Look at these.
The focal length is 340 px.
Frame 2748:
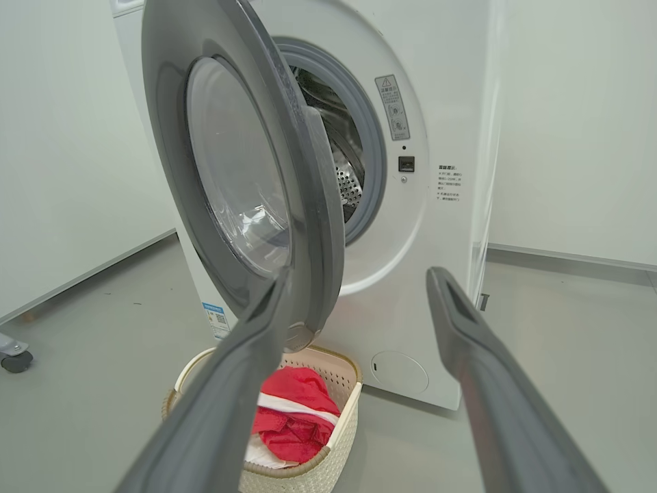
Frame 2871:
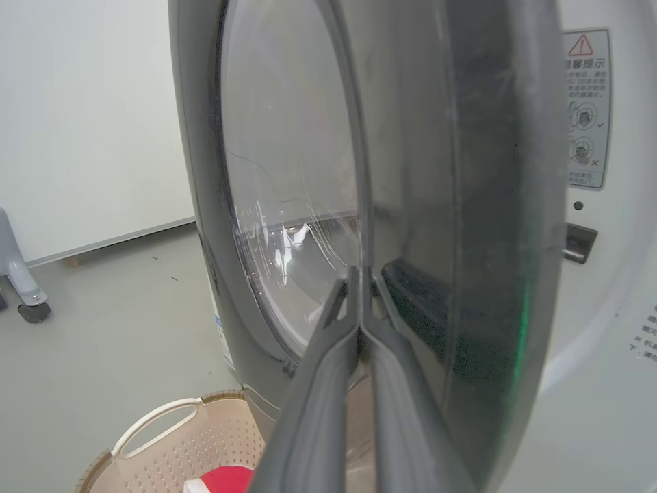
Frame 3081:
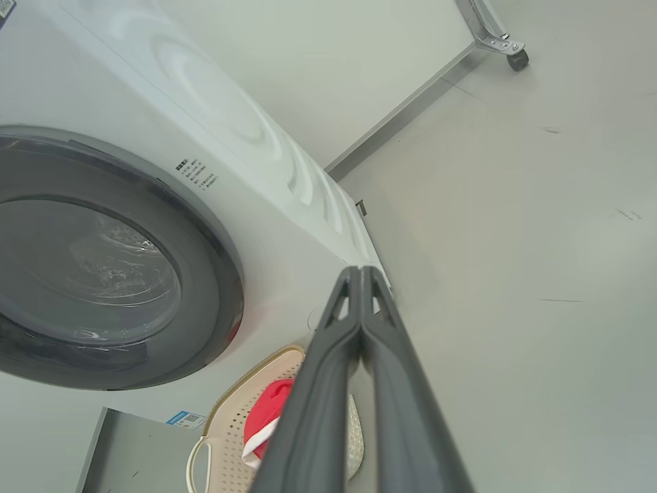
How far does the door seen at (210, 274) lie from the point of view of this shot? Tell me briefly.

Looks like 480 mm.

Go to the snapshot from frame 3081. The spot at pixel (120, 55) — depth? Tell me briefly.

Roughly 373 mm from the viewpoint.

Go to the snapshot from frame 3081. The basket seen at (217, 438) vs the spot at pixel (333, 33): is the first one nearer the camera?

yes

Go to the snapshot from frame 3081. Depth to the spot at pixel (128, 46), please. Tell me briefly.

Close to 401 mm.

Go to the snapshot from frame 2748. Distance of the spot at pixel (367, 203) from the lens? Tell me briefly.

About 476 mm from the camera.

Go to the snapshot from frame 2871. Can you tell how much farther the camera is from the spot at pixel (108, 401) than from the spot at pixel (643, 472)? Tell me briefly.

432 mm behind.

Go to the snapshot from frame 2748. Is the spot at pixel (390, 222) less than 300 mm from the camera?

no

